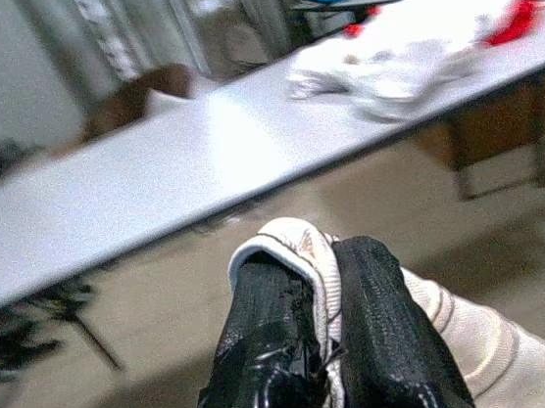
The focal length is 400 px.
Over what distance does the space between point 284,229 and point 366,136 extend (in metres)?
0.359

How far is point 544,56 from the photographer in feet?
1.363

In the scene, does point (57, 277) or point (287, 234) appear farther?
point (57, 277)

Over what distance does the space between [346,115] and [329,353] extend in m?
0.456

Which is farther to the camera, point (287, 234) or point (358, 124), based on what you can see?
point (358, 124)

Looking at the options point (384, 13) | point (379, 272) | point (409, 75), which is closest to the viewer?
point (379, 272)

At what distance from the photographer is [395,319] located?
0.064m

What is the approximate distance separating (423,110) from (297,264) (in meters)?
0.387

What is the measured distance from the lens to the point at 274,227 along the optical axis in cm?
8.5

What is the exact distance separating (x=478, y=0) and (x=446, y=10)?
0.056 m

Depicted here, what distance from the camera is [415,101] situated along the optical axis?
42.0 cm

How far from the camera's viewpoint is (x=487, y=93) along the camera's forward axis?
0.408 meters

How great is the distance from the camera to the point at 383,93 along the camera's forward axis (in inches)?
16.21

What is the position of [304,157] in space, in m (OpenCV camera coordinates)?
(0.036, -0.052, 0.443)

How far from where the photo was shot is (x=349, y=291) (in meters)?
0.075

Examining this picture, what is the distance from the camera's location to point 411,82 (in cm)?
41.2

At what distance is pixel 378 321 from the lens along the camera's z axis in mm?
64

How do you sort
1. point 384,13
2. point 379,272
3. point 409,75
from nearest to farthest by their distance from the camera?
point 379,272, point 409,75, point 384,13

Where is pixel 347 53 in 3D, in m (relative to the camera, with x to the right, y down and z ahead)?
(0.110, -0.221, 0.580)

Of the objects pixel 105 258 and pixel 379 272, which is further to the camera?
pixel 105 258

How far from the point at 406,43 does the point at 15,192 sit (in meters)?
0.835

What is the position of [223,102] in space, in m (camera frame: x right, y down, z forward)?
(-0.100, -0.212, 0.833)

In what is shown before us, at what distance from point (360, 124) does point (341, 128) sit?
0.023 m
